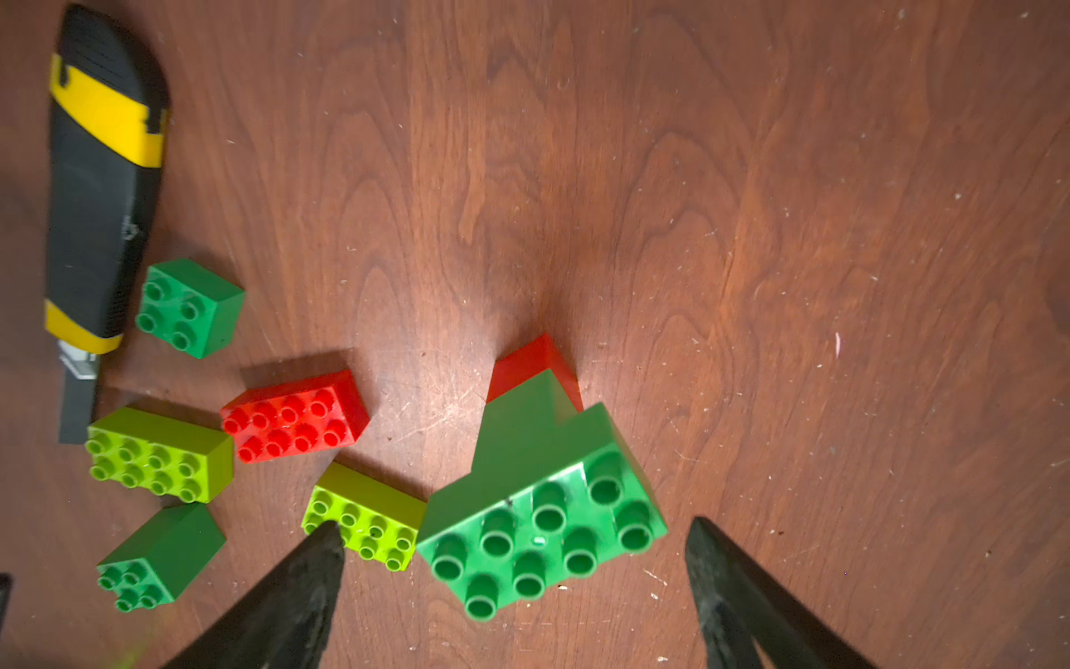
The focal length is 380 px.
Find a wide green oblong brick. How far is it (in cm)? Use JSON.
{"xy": [173, 547], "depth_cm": 21.1}
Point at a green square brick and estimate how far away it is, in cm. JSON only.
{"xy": [191, 303], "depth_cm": 16.7}
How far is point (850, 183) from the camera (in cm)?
16.4
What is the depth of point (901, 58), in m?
0.150
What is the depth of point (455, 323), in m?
0.188
